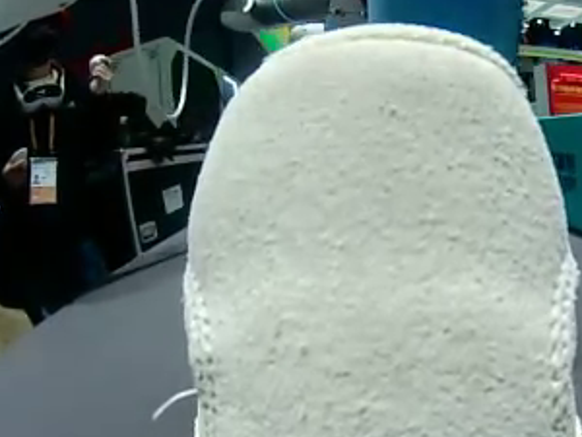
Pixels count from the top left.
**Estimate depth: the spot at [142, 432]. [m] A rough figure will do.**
Somewhere near 0.17 m.

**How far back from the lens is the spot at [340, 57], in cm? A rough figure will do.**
6 cm, roughly.

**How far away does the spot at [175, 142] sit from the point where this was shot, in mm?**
It's roughly 2511 mm from the lens.

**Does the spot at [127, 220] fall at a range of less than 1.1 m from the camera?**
no

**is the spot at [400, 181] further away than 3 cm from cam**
yes

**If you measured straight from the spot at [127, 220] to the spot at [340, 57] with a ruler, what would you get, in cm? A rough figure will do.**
They're about 214 cm apart.

